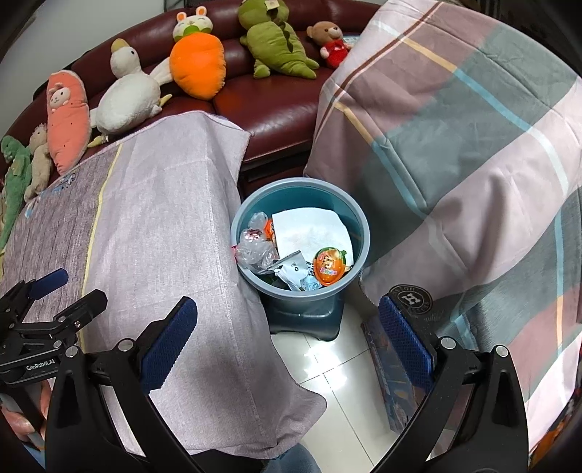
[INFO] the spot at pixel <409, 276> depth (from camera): 12 inches.
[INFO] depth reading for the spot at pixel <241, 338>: 9 inches.
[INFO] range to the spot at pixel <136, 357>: 2 inches.
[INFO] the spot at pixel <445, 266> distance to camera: 9 inches.
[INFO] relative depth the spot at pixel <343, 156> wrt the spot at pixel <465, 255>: 9 inches.
